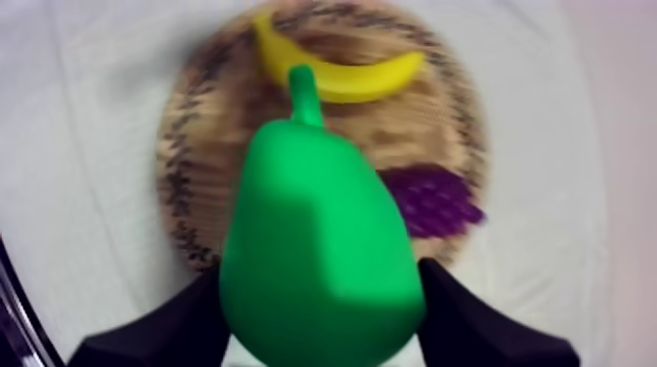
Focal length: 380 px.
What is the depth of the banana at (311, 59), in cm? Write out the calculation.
Real span: about 12.3 cm
Opposite edges: (259, 46), (405, 85)
Span in the image = sqrt((405 - 259)^2 + (85 - 46)^2) = 151 px
Depth = focal length * real span / span in the image = 380 * 12.3 / 151 = 31.0 cm
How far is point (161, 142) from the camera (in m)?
0.283
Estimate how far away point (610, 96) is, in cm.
38.9
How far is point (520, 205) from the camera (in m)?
0.390
